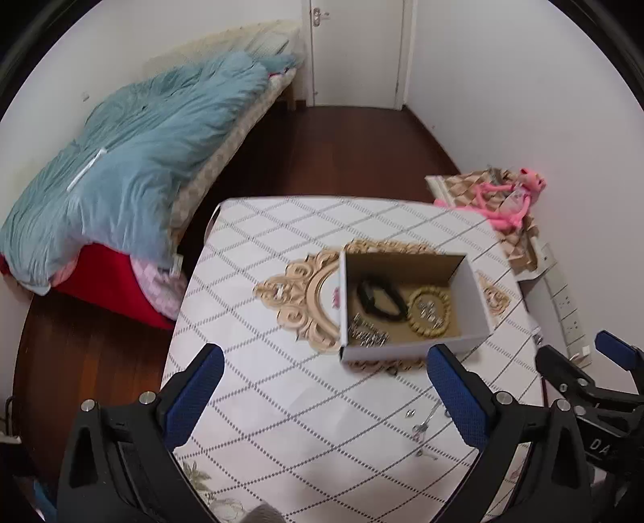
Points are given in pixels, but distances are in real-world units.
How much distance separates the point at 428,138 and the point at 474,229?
1562mm

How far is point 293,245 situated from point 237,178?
1.113 meters

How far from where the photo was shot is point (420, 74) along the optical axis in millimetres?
1453

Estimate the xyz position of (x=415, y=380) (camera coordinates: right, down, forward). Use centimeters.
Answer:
(11.8, 13.7, 28.0)

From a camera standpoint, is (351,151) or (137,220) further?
(351,151)

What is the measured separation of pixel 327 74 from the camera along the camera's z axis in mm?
1742

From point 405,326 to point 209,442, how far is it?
304mm

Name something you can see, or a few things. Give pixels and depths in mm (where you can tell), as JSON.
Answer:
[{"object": "box", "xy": [479, 298], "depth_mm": 268}, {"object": "band", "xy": [380, 298]}, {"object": "beads", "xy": [429, 312], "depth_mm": 331}, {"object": "chain", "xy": [368, 332]}]

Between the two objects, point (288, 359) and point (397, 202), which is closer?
point (288, 359)

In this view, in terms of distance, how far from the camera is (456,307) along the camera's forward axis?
0.328 m

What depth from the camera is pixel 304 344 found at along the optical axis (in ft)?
1.026

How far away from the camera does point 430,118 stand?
1.491 metres

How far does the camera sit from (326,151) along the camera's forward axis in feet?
4.779

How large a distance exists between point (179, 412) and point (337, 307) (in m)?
0.287

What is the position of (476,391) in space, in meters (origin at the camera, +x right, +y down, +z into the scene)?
(0.055, 0.042, 0.069)

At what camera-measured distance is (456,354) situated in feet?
0.969

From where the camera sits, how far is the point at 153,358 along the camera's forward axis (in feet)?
2.405

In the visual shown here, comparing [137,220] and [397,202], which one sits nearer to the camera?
[137,220]
